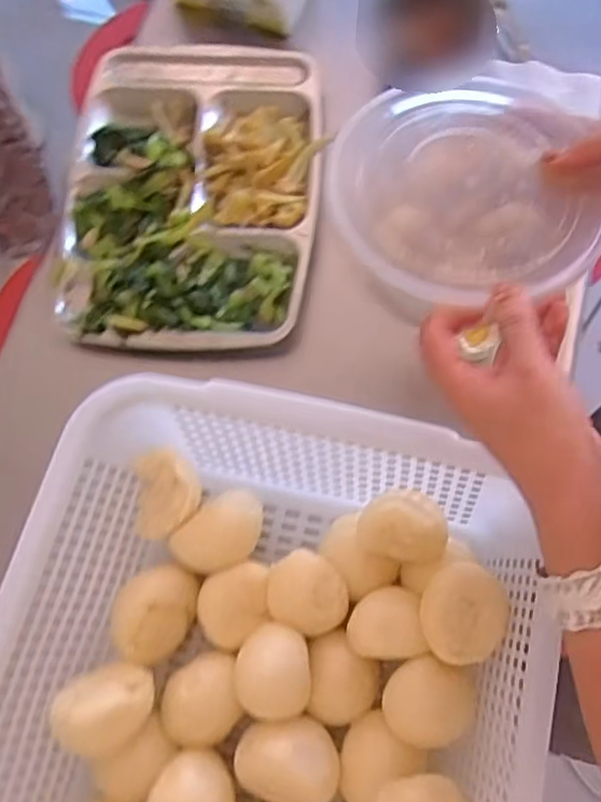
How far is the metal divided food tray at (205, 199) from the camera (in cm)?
69.9
